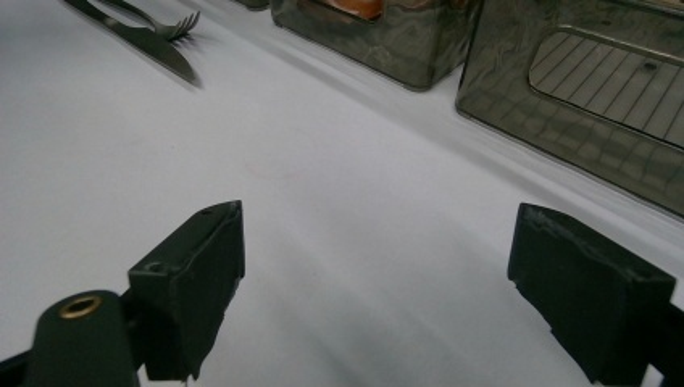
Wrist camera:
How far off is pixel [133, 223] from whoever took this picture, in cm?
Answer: 15.7cm.
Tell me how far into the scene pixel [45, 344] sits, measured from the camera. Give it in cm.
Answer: 5.0cm.
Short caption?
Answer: Open gripper over a white surface
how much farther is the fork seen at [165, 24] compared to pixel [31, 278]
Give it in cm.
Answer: 14.3cm.
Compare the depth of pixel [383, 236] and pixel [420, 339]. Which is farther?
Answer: Pixel [383, 236].
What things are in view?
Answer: A knife, a fork, smoky see-through containers and two dark gripper jaws are in view on or above a white surface.
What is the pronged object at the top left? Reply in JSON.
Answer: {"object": "fork"}
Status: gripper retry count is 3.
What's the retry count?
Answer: 3
